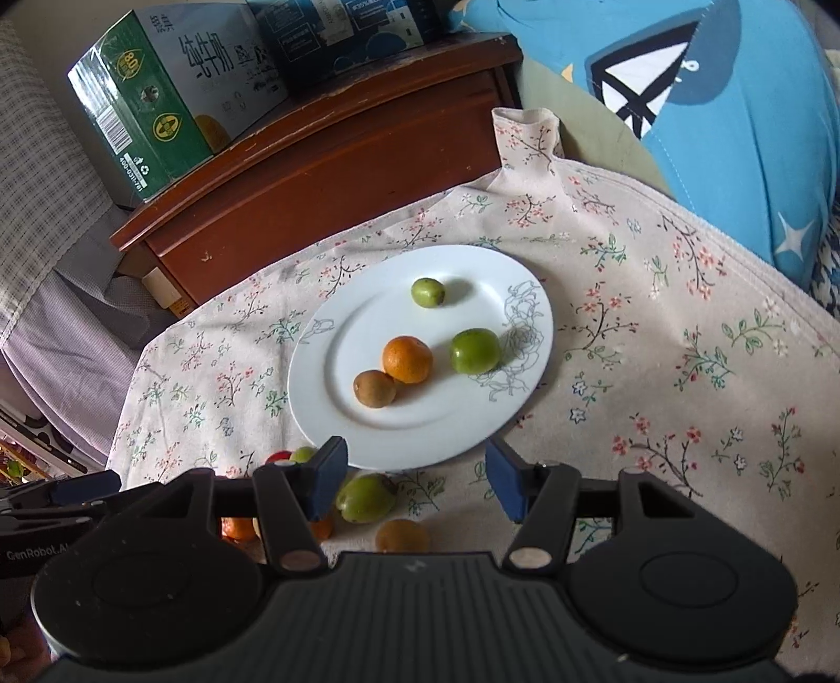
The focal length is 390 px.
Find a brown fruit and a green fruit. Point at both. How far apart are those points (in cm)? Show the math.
Brown fruit: pixel (374, 390), depth ≈ 24.9 cm
Green fruit: pixel (473, 349), depth ≈ 23.8 cm
Difference across the image ≈ 6.7 cm
Depth difference = 24.9 − 23.8 = 1.1 cm
Distance = √(difference across the image² + depth difference²) = √(6.7² + 1.1²) = 6.8 cm
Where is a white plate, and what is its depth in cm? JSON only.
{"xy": [439, 418], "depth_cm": 24.0}
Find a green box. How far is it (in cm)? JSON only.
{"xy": [173, 81], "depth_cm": 24.7}
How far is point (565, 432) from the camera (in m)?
0.206
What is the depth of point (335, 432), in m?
0.255
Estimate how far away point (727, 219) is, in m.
0.135
